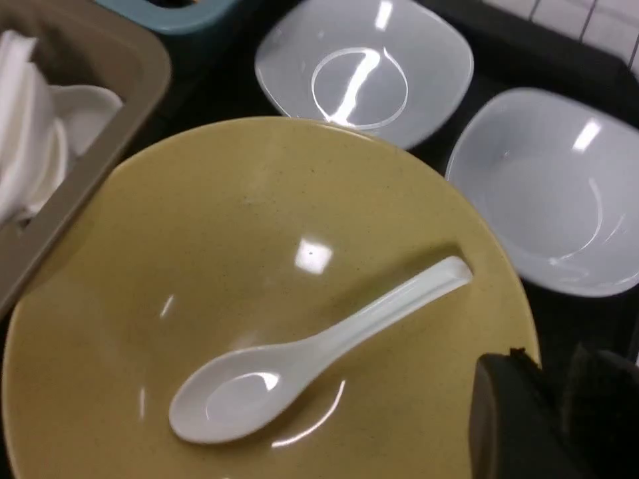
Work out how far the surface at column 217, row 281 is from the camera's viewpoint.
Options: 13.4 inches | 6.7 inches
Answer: 13.4 inches
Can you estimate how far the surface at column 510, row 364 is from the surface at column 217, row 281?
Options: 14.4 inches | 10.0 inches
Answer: 10.0 inches
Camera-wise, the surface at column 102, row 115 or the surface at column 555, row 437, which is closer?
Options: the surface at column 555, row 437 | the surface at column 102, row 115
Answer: the surface at column 555, row 437
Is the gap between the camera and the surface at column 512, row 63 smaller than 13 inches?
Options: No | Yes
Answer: No
